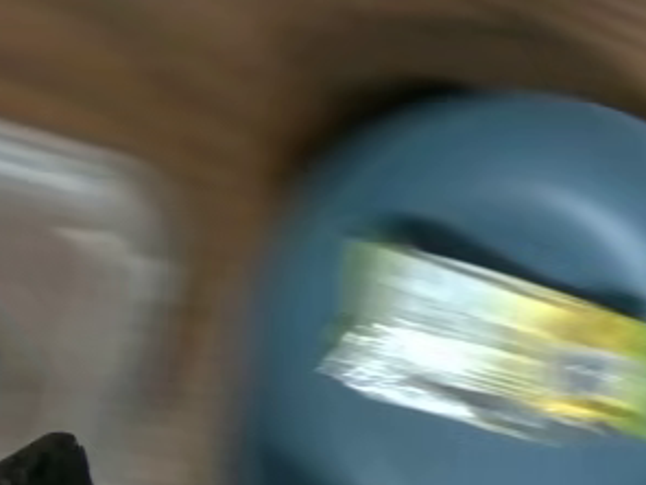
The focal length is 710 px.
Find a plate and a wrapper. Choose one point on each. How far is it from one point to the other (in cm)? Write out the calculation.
Plate: at (555, 457), depth ~ 27.7 cm
Wrapper: at (509, 337), depth ~ 25.4 cm
Gap across the image ~ 5.6 cm
Depth gap = 27.7 - 25.4 = 2.3 cm
Distance = sqrt(gap across the image**2 + depth gap**2) = sqrt(5.6**2 + 2.3**2) = 6.1 cm
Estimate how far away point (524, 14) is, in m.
0.296
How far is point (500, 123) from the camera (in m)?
0.252
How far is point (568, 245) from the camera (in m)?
0.283
